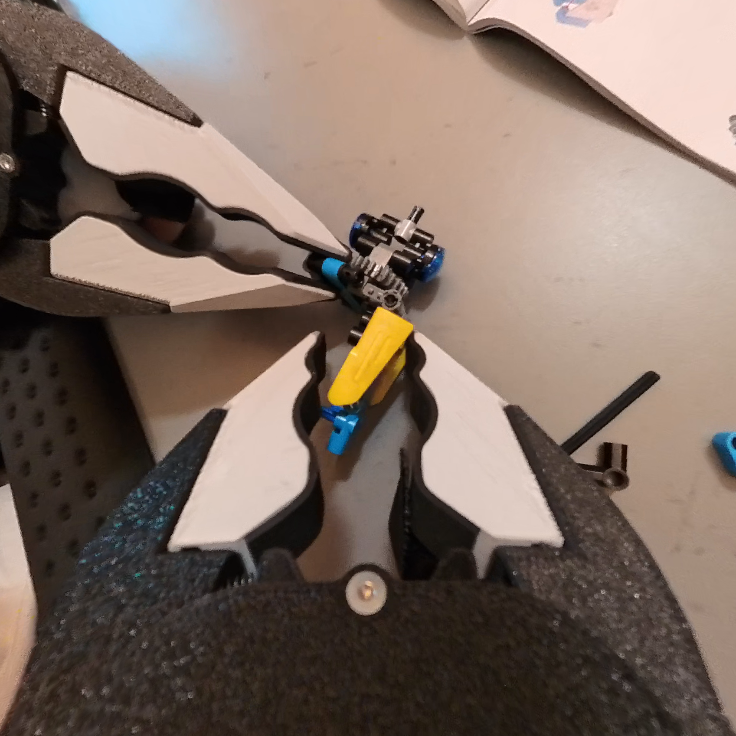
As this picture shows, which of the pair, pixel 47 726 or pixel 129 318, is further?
pixel 129 318

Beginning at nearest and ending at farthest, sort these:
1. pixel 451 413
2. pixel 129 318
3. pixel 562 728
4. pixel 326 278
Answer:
1. pixel 562 728
2. pixel 451 413
3. pixel 326 278
4. pixel 129 318

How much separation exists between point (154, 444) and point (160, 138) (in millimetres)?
164

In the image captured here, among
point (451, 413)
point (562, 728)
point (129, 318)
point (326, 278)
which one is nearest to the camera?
point (562, 728)

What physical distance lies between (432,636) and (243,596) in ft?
0.090

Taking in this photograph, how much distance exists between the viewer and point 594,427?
0.124 meters

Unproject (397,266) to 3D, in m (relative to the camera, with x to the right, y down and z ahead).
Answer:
(0.012, -0.040, 0.139)

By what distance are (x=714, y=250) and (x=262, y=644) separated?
174 millimetres

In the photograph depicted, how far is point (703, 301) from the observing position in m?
0.121

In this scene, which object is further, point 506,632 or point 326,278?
point 326,278

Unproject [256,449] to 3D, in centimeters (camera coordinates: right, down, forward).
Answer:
(-2.6, 1.9, 8.1)

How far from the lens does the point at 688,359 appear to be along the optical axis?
120 mm

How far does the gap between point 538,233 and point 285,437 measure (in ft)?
0.432

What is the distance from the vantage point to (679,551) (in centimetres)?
11.4

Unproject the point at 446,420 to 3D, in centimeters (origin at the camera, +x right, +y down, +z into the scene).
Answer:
(2.0, 1.3, 8.9)

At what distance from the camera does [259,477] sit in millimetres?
74

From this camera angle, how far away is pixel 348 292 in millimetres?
141

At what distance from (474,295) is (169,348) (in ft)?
0.597

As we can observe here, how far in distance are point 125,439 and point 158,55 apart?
28.3 centimetres

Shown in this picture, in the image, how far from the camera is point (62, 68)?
0.110 meters

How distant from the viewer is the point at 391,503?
0.152m

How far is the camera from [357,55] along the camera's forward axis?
19.5 cm
